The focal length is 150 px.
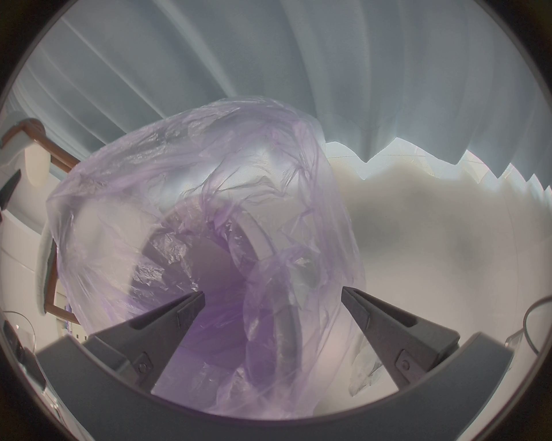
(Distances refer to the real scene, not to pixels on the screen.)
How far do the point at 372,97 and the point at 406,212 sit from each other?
0.223m

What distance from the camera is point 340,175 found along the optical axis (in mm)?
332

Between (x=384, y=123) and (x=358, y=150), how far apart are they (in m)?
0.098

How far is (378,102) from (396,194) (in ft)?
0.609

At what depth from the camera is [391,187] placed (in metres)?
0.269

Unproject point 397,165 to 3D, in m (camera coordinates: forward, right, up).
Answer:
(0.277, 0.290, 0.131)

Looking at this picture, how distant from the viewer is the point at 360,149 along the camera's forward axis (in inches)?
11.55

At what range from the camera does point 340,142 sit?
343 mm

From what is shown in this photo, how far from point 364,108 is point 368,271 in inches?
11.51

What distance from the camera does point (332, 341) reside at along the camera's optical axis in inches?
8.27

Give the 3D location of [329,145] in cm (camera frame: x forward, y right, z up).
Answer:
(36.7, 14.8, 20.8)

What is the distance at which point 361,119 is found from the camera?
0.743ft

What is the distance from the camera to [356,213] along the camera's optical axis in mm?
285

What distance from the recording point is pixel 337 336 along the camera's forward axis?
0.212 m

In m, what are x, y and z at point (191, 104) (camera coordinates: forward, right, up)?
(0.251, -0.188, 0.260)

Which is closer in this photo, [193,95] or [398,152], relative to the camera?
[193,95]

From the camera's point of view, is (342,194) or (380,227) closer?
(380,227)

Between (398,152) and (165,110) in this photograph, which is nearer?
(165,110)

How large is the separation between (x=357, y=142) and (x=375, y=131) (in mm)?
64

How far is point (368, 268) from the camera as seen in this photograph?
23.8cm

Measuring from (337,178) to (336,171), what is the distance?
23 mm
